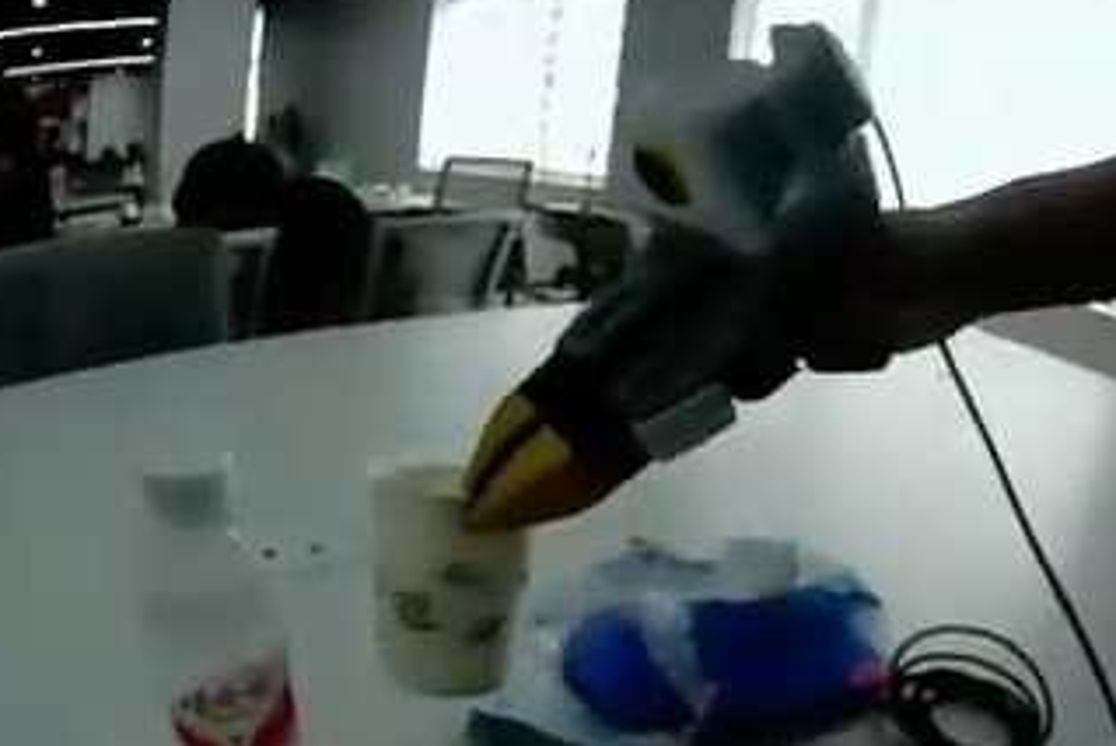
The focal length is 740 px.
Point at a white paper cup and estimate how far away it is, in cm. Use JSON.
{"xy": [439, 590], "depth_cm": 27.2}
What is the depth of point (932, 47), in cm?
209.3
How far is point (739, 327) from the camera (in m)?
0.25
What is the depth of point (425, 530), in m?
0.27
